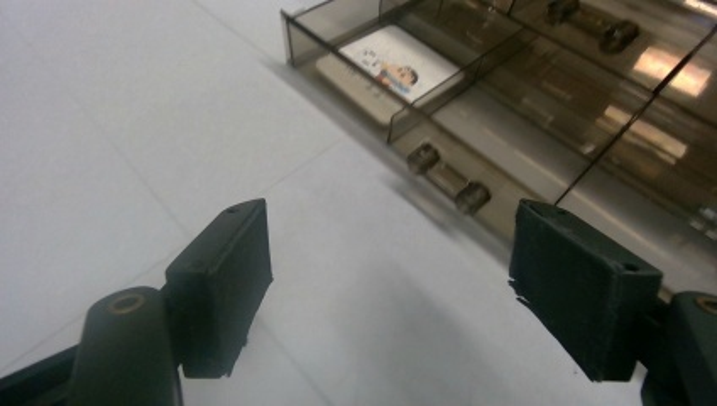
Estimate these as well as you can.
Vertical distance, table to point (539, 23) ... 4.3 cm
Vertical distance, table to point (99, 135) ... 0.0 cm
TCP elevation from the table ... 3.4 cm
